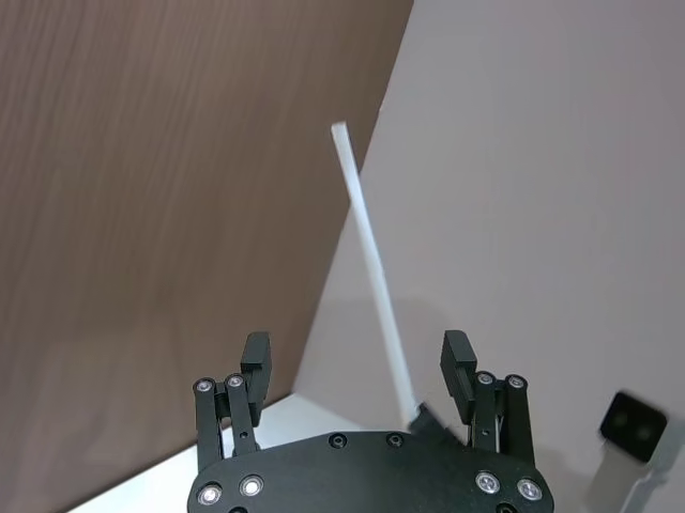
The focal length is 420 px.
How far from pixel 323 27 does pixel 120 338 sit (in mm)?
431

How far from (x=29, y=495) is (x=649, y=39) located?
769 millimetres

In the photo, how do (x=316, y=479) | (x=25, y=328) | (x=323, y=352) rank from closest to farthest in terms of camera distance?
(x=316, y=479), (x=25, y=328), (x=323, y=352)

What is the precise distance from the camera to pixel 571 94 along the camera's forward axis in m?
0.509

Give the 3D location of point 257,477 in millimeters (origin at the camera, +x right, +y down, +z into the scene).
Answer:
(-21, 55, 105)

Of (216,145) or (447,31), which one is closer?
(216,145)

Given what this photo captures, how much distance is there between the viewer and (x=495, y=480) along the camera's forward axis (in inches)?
4.01

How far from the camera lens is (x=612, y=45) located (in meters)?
0.482

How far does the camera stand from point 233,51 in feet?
1.379

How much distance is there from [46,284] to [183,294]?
0.490 feet

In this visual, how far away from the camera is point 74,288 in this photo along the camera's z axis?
1.130 ft

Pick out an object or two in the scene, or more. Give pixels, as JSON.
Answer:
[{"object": "straw", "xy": [371, 258]}]

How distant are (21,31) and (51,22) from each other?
0.020 metres

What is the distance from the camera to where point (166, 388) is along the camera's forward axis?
47.9cm

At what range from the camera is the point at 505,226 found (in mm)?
575

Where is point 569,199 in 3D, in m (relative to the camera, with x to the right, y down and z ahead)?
(0.287, -0.074, 0.525)

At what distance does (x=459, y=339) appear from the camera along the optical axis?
167 mm

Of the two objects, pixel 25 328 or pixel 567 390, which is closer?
pixel 25 328
